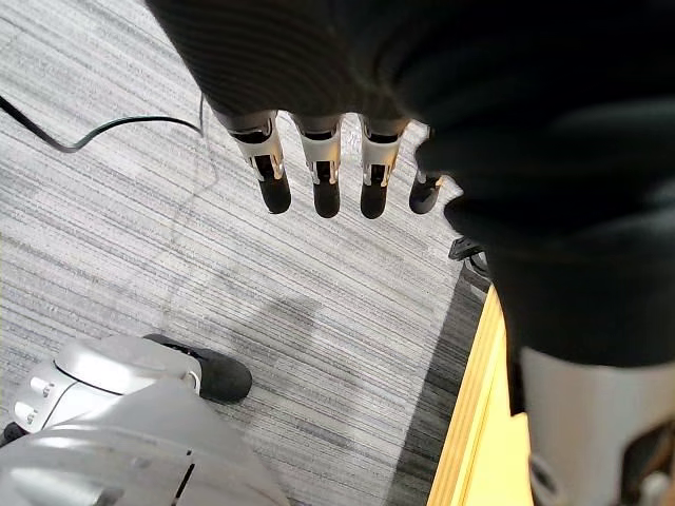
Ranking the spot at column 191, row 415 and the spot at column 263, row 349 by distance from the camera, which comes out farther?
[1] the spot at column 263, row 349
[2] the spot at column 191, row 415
1
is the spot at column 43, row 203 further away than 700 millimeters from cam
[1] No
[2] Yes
1
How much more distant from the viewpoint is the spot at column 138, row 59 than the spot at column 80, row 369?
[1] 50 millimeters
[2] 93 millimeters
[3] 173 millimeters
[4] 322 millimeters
4
